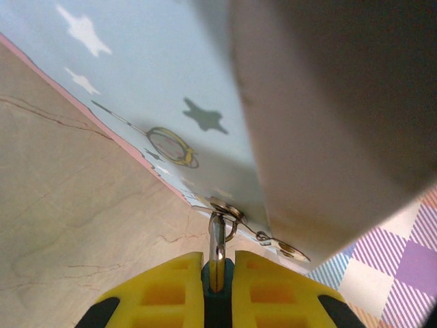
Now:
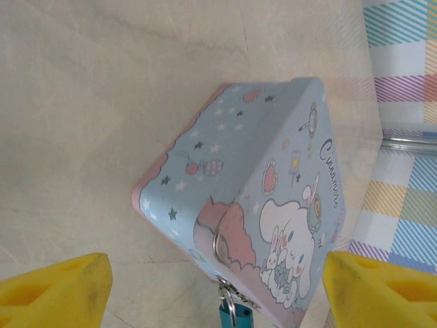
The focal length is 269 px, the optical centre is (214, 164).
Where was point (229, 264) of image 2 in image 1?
moved
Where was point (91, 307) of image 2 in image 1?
on the gripper
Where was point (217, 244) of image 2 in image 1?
moved
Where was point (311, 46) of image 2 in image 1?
out of view
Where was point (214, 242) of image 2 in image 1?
moved
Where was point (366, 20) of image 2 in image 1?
out of view
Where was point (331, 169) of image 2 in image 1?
out of view
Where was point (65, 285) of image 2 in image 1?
on the gripper
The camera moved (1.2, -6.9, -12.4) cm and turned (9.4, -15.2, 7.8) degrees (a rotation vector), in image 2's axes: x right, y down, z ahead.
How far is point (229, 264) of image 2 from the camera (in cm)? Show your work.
Same point in image 1: it moved, so can't triangulate
Depth ≈ 12.9 cm
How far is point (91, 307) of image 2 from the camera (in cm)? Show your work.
Same point in image 1: it moves with the camera, so can't triangulate
Depth ≈ 8.0 cm
